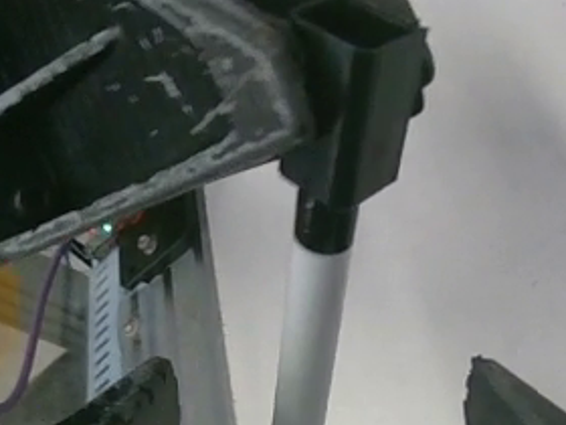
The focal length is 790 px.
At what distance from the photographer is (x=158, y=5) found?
0.102 m

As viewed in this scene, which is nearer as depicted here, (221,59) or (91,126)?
(221,59)

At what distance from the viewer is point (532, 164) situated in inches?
13.23

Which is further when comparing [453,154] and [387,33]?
[453,154]

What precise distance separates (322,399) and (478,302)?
0.202m

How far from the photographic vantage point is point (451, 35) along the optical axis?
1.364 feet

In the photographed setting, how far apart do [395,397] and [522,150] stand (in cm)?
12.2

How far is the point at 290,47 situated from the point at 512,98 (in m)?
0.290

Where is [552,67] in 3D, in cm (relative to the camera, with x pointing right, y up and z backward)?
(12.2, 6.5, -35.4)

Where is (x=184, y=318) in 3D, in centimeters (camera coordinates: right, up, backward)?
(-5.8, -6.3, -46.8)

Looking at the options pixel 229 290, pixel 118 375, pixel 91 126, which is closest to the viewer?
pixel 91 126

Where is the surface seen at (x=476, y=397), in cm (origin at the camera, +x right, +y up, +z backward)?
(3.4, -3.3, -13.5)

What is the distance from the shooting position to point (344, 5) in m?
0.101

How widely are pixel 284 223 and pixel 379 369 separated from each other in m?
0.124

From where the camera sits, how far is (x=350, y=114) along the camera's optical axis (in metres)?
0.096

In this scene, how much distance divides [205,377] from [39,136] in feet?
0.995

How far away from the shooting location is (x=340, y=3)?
3.98 inches

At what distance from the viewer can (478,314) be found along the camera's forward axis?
319mm

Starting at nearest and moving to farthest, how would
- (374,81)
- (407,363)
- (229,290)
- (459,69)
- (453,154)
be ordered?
(374,81)
(407,363)
(453,154)
(459,69)
(229,290)

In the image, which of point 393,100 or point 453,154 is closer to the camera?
point 393,100

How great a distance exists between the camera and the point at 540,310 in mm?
299

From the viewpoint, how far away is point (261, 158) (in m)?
0.101
